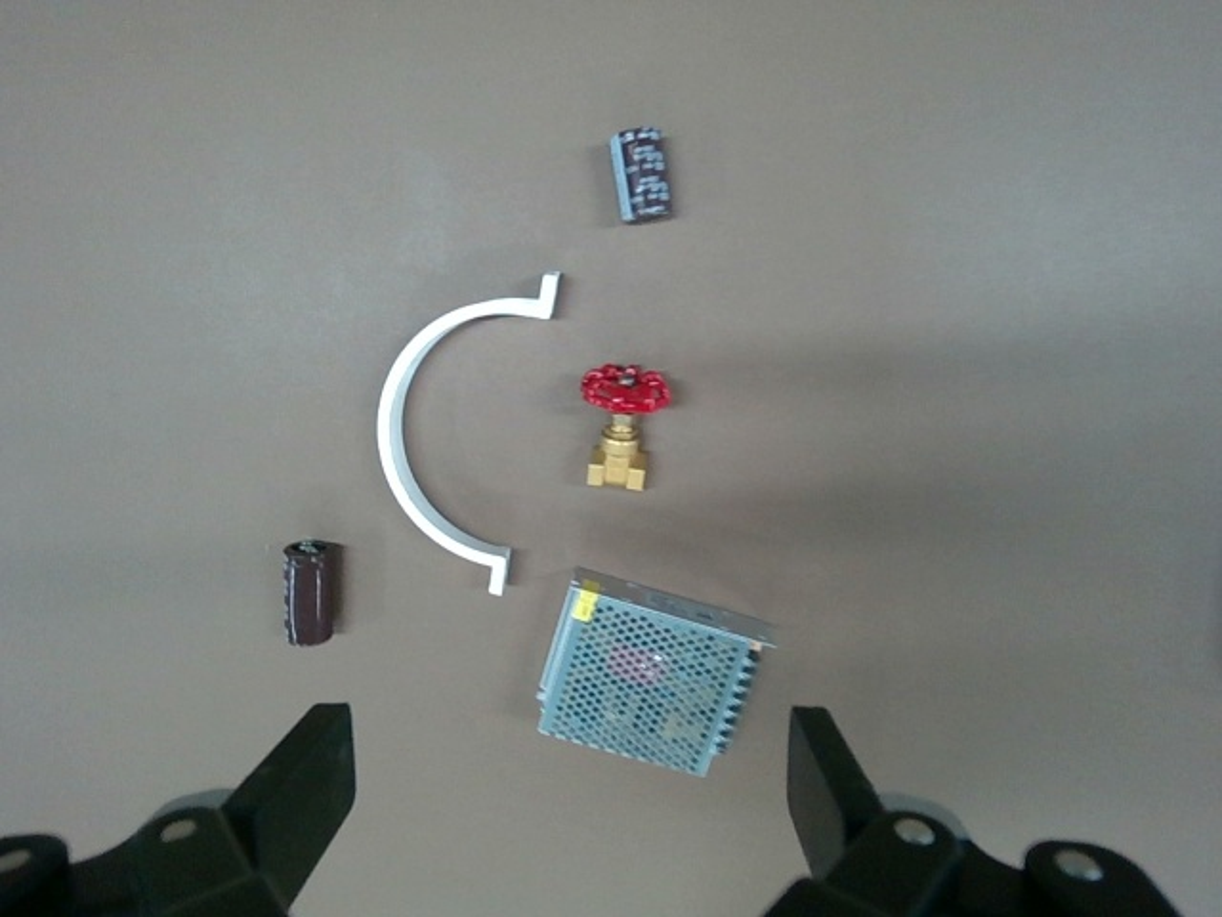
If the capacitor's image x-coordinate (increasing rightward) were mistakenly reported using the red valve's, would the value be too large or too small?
Too large.
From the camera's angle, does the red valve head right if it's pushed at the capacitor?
No.
